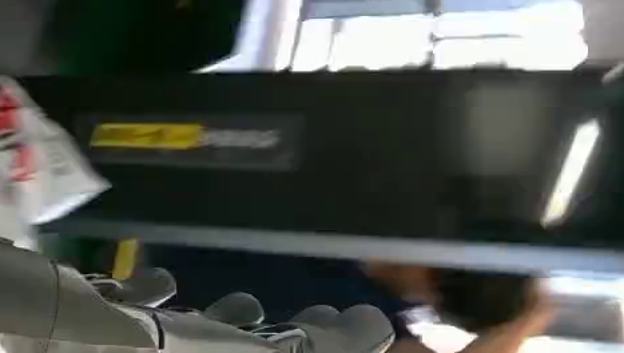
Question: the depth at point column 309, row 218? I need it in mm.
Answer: 406 millimeters

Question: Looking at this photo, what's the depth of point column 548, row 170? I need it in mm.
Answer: 404 millimeters

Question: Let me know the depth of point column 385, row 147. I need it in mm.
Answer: 424 millimeters

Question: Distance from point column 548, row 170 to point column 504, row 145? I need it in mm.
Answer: 32 millimeters

